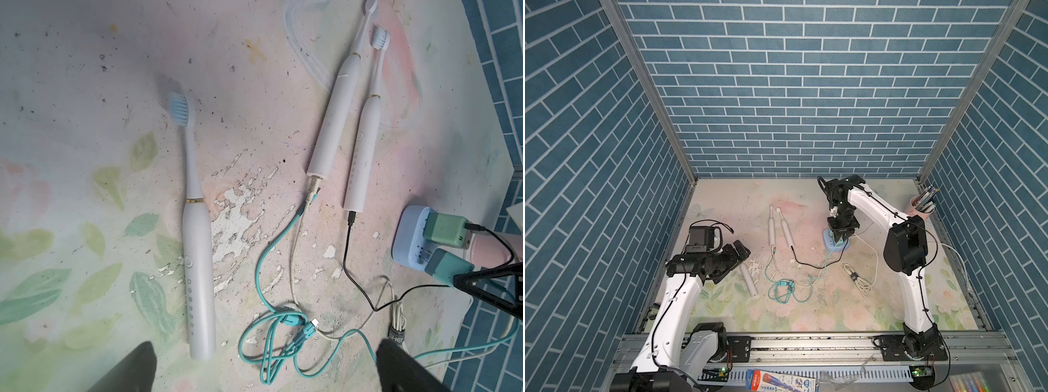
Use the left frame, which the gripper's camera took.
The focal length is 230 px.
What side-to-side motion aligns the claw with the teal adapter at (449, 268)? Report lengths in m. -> 0.261 m right
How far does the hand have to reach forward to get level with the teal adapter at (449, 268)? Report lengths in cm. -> 19.0 cm
